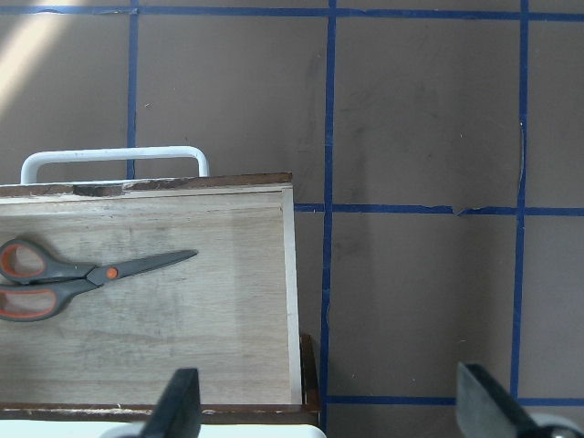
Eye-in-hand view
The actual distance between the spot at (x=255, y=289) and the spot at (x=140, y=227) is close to 5 inches.
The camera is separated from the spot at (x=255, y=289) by 16 inches.
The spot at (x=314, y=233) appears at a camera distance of 20 inches.
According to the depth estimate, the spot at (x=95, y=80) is 20 inches from the camera.
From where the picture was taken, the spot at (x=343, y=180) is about 20 inches away.
